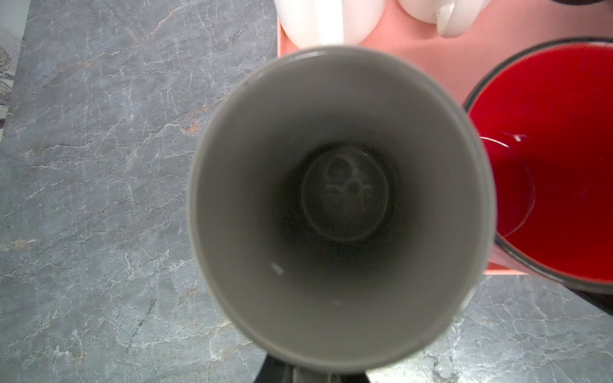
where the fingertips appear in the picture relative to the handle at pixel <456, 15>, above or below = below
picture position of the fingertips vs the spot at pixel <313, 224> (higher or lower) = lower
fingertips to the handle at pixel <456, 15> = right 9 centimeters, up 12 centimeters, forward 10 centimeters
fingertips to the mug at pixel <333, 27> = right 1 centimeter, up 11 centimeters, forward 9 centimeters
